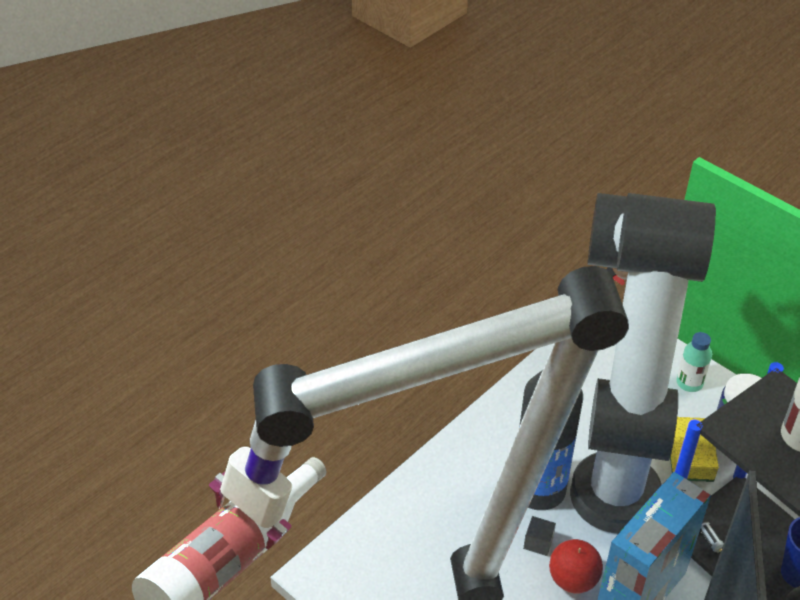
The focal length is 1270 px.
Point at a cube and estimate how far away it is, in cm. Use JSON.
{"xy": [539, 535], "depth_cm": 193.4}
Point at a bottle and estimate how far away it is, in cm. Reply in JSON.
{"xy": [695, 363], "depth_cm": 213.7}
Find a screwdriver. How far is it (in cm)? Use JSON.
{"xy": [711, 537], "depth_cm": 194.7}
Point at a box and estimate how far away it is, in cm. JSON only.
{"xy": [655, 543], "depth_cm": 173.1}
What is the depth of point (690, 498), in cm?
178.4
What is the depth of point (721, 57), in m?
3.941
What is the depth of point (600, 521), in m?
1.970
